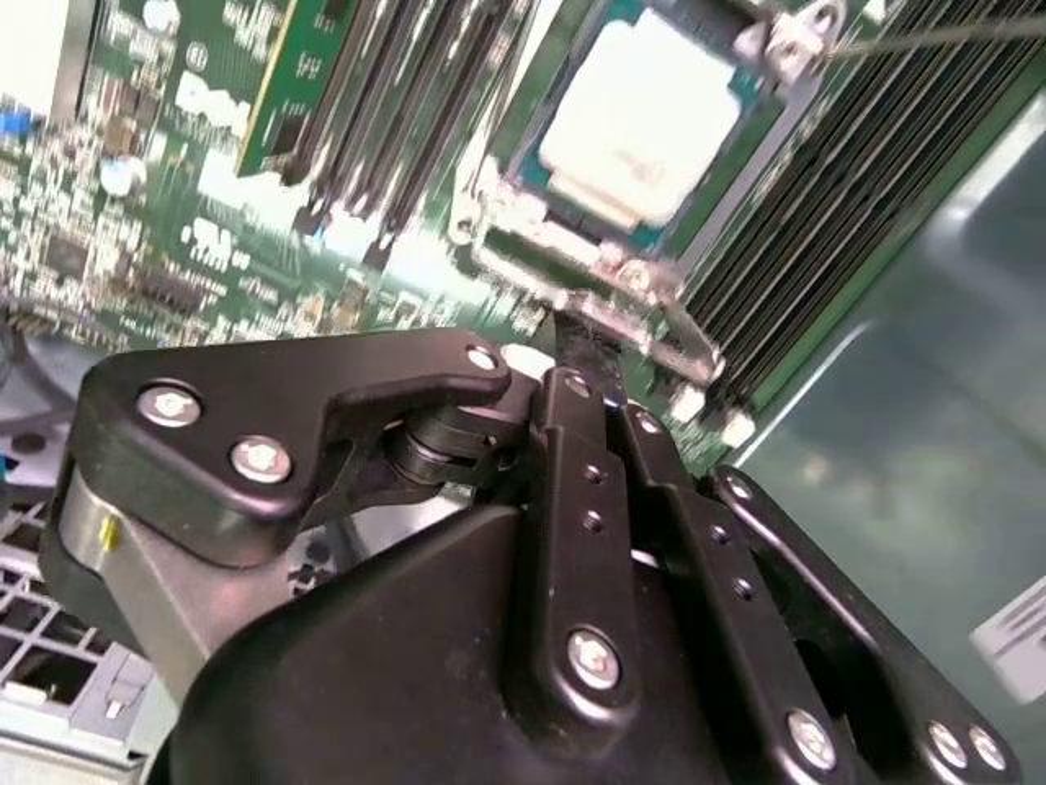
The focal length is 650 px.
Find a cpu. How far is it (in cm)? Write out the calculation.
Position in the image: (641, 120)
Endpoints: (572, 81), (710, 165)
Span in pixels = √((710 − 572)² + (165 − 81)²) = 162 px
True span ≈ 4.3 cm
Distance = focal length × true span ÷ span in pixels = 650 × 4.3 ÷ 162 = 17.3 cm
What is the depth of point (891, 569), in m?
0.155
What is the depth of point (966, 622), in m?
0.134
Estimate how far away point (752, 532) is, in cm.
10.9
